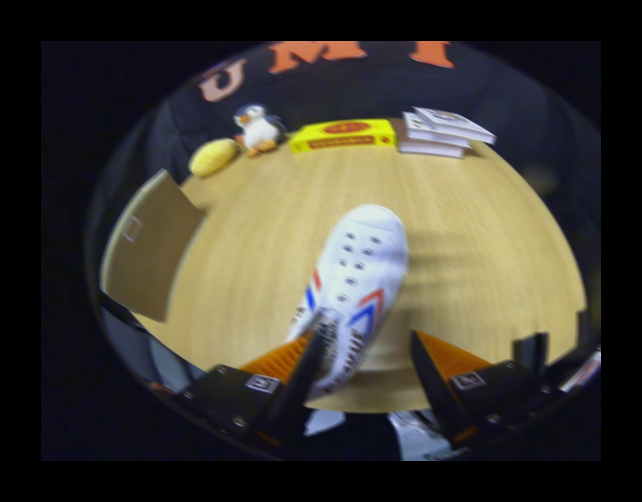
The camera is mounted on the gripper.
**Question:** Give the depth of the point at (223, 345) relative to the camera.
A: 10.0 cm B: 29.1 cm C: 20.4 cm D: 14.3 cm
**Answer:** C: 20.4 cm

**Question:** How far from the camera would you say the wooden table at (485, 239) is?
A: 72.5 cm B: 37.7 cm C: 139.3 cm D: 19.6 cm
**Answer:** D: 19.6 cm

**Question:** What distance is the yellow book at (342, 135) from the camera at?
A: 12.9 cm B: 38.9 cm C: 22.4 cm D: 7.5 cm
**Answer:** B: 38.9 cm

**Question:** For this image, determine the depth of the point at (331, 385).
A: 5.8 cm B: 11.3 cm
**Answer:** B: 11.3 cm

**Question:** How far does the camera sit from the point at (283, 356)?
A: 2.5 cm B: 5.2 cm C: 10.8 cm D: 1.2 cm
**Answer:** C: 10.8 cm

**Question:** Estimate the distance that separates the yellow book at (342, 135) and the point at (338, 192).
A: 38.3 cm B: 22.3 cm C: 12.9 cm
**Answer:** B: 22.3 cm

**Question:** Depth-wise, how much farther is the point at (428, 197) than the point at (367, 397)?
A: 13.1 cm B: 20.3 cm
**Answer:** A: 13.1 cm

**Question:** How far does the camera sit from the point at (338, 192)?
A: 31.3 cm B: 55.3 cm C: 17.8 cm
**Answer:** A: 31.3 cm

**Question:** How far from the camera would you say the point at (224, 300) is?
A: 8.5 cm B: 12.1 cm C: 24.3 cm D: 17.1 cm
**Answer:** C: 24.3 cm

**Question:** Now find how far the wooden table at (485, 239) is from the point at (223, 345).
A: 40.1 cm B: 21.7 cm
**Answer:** A: 40.1 cm

